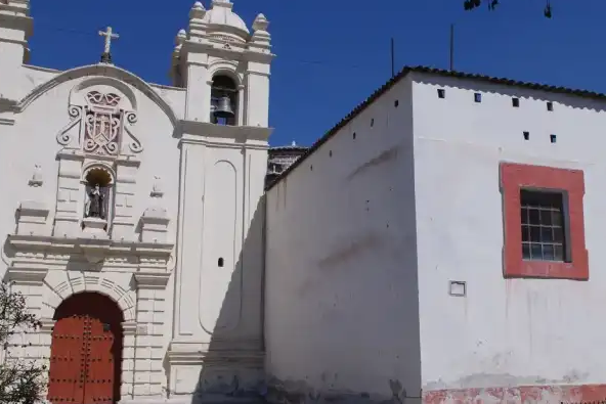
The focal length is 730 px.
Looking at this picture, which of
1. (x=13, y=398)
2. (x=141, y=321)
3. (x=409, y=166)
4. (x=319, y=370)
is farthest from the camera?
(x=141, y=321)

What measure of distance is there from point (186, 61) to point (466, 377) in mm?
14306

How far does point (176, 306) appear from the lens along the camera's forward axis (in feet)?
68.8

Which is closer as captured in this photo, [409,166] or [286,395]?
[409,166]

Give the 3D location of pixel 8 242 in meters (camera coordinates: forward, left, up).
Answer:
(19.92, 7.69, -1.08)

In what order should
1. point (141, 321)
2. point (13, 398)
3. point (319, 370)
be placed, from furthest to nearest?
point (141, 321), point (319, 370), point (13, 398)

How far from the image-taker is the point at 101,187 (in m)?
21.8

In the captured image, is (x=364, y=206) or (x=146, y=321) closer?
(x=364, y=206)

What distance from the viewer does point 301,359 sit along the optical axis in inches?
722

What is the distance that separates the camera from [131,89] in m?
22.3

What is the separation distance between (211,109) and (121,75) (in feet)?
9.32

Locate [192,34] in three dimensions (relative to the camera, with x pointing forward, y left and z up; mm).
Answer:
(23371, 3407, 5236)

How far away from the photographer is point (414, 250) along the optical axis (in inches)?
513

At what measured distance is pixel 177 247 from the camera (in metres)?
21.4

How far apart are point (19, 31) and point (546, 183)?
15.4 meters

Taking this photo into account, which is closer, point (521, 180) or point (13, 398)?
point (13, 398)

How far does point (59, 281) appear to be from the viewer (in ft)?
66.3

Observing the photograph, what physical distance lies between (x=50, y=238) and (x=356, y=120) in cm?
926

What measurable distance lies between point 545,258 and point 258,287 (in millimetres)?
9942

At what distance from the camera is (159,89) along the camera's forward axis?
2254cm

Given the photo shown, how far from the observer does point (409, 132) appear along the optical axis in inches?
533

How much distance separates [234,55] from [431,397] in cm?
1437

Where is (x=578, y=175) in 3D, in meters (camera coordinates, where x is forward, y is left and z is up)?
(14.40, -5.56, 0.54)
